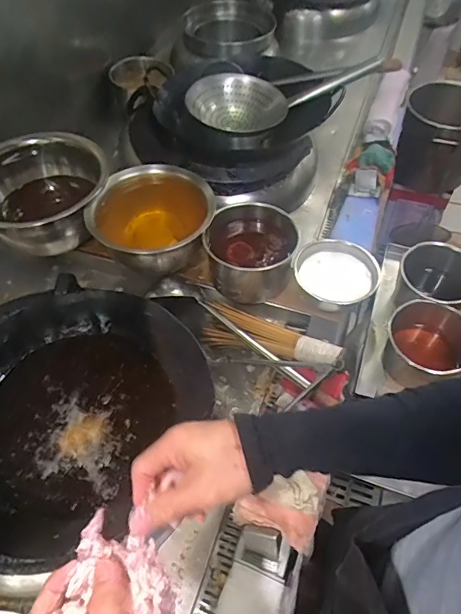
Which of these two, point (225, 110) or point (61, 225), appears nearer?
point (61, 225)

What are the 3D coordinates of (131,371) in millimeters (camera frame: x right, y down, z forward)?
(-175, 114, 807)

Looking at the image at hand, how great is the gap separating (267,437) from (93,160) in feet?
2.808

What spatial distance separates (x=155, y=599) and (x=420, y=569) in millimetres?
212

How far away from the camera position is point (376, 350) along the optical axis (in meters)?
0.976

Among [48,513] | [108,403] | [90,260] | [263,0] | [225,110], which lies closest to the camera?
[48,513]

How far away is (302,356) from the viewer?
2.767 feet

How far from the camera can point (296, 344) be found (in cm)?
85.0

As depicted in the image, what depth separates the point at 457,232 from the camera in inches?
73.86

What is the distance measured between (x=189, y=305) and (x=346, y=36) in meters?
1.770

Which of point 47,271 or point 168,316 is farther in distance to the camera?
point 47,271

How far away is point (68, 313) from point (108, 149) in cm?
79.3

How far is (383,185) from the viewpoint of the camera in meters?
1.117

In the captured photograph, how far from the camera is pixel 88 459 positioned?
73.5 centimetres

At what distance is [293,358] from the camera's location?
2.803 feet

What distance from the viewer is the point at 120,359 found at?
81.4 centimetres

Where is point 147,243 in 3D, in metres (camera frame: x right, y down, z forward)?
(-0.181, -0.138, 0.992)

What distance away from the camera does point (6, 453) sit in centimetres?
73.4

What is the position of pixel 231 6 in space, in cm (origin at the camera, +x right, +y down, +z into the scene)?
(0.3, -101.0, 151.9)

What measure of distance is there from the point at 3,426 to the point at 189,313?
0.389 m

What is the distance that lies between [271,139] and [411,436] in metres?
0.876

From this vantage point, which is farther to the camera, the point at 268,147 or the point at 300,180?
the point at 300,180

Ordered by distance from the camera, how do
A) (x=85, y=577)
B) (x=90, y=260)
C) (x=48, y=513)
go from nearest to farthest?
1. (x=85, y=577)
2. (x=48, y=513)
3. (x=90, y=260)
